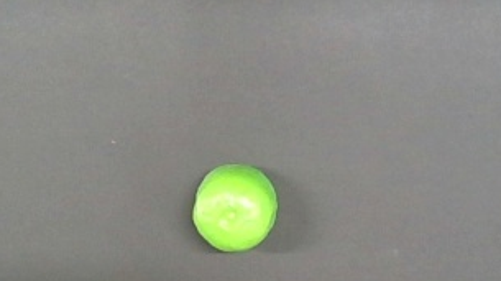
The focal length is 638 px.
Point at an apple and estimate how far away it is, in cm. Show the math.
Position in the image: (235, 207)
Opposite edges: (235, 164), (235, 252)
Size in the image = 252 - 164 = 88 px
True size ≈ 7.8 cm
Distance from the camera = focal length * true size / size in the image = 638 * 7.8 / 88 = 56.5 cm
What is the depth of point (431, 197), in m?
0.612
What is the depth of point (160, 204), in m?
0.624
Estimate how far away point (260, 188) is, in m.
0.562
